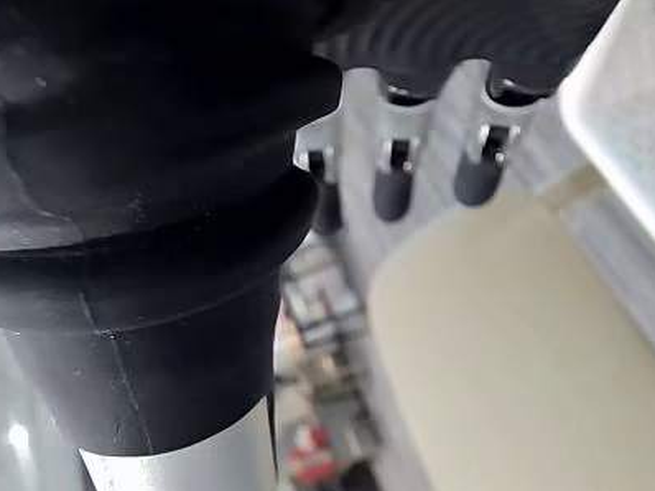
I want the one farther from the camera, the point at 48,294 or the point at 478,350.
The point at 478,350, by depth.
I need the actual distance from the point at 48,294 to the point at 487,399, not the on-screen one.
Close to 15.6 inches.
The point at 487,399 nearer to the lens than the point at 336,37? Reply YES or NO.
NO.
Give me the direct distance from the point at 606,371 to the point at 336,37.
My estimate is 15.0 inches.
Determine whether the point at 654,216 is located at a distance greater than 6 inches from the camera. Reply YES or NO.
YES.
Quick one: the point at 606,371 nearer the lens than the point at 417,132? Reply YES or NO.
NO.
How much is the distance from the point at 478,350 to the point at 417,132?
Around 11.9 inches.
